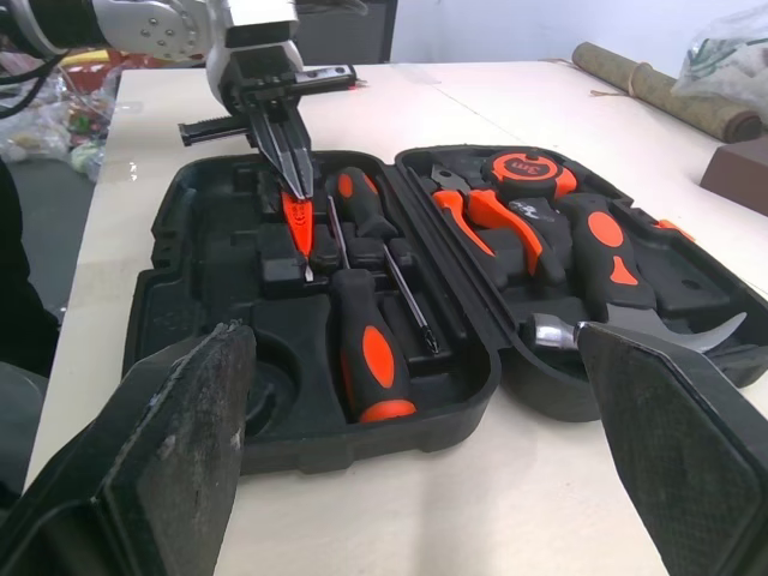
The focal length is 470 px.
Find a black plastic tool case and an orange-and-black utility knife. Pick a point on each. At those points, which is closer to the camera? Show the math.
Black plastic tool case: pixel (228, 261), depth: about 26.6 cm
Orange-and-black utility knife: pixel (484, 209), depth: about 30.5 cm
Comparison: 26.6 < 30.5
Closer: black plastic tool case
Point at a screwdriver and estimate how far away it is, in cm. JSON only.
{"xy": [375, 369], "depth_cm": 18.4}
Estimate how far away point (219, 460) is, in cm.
7.5
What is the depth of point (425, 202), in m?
0.293
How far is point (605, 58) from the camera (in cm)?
70.2
